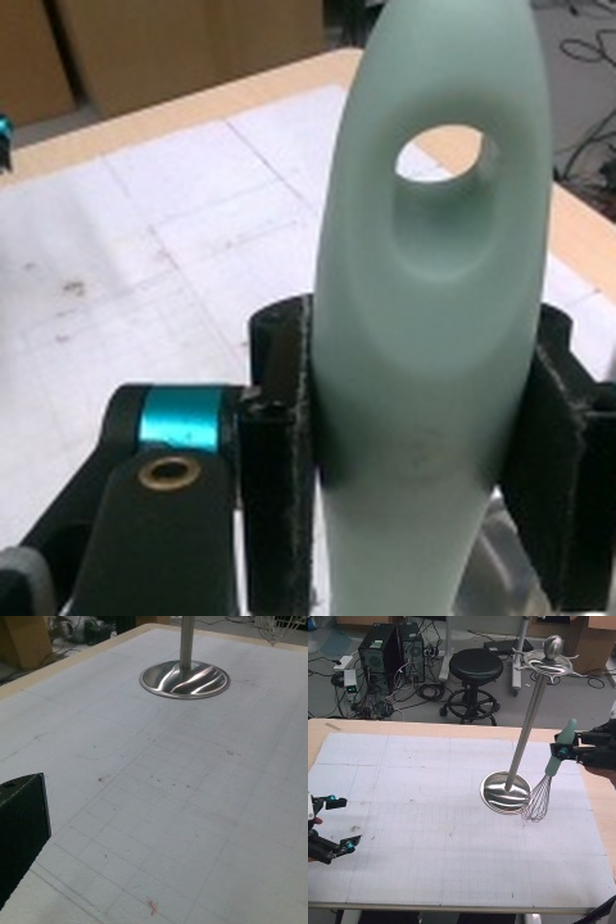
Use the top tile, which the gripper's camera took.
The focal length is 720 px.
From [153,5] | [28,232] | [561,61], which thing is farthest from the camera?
[561,61]

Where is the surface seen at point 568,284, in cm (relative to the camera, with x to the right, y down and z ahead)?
(19.5, -1.7, 53.0)

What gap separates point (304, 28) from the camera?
224.3 cm

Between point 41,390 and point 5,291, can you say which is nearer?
point 41,390

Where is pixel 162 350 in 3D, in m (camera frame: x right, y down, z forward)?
(-0.102, 0.031, 0.512)

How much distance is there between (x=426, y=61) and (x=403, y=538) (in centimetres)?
6.4

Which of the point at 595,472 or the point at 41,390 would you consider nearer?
the point at 595,472

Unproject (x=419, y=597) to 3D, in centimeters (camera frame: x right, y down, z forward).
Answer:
(1.9, 4.8, 11.7)

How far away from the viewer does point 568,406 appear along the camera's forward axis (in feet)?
0.253

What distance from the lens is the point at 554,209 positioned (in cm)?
61.3

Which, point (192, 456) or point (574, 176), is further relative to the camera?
point (574, 176)

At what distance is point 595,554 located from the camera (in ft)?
0.264

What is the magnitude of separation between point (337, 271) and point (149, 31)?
2095 mm

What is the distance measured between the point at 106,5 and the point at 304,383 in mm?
2030

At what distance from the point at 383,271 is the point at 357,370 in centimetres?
1.3

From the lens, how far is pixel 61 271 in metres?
0.584

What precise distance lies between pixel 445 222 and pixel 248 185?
0.587m

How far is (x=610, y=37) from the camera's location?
223.3 centimetres

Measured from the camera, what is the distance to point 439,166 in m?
0.655

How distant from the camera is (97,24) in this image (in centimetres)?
189.7

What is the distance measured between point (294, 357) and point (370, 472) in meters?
0.017

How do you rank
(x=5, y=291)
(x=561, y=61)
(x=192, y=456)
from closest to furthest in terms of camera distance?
(x=192, y=456), (x=5, y=291), (x=561, y=61)

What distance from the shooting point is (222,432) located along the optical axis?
3.23 inches
